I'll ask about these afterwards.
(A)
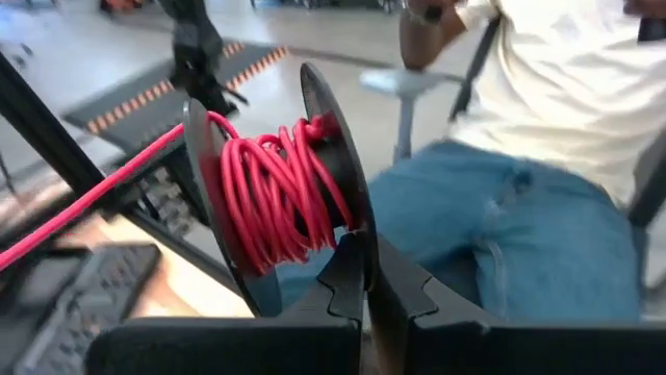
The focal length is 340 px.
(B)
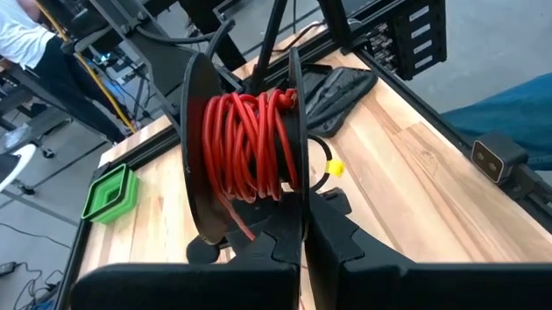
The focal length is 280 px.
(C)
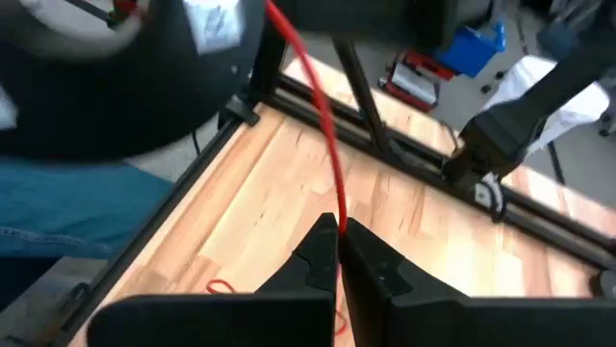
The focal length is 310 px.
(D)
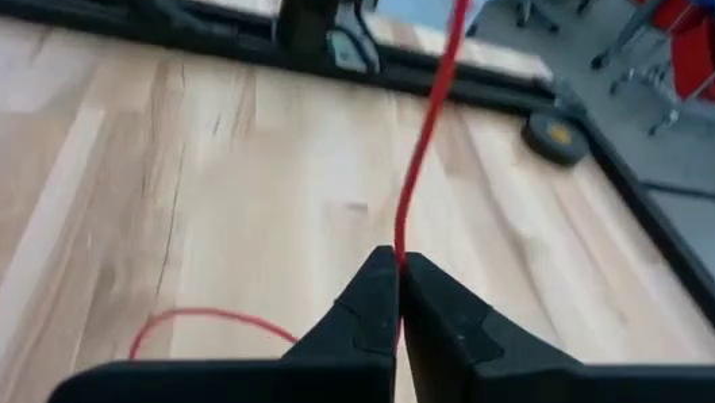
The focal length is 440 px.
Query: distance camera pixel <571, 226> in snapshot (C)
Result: approx. 0.550 metres
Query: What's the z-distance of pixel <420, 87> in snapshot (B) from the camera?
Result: approx. 1.443 metres
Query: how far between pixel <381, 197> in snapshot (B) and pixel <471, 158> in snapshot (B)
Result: approx. 0.120 metres
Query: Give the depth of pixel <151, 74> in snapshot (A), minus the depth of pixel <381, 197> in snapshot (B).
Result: 2.415 metres
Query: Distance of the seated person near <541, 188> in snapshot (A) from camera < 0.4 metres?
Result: nope
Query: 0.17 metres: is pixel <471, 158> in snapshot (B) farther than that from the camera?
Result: yep
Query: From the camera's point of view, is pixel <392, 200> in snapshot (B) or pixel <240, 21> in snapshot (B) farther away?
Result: pixel <240, 21> in snapshot (B)
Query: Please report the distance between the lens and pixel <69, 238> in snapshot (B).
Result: approx. 2.176 metres
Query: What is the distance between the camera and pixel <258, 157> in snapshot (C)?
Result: approx. 0.452 metres
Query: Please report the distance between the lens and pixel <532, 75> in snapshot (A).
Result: approx. 0.631 metres
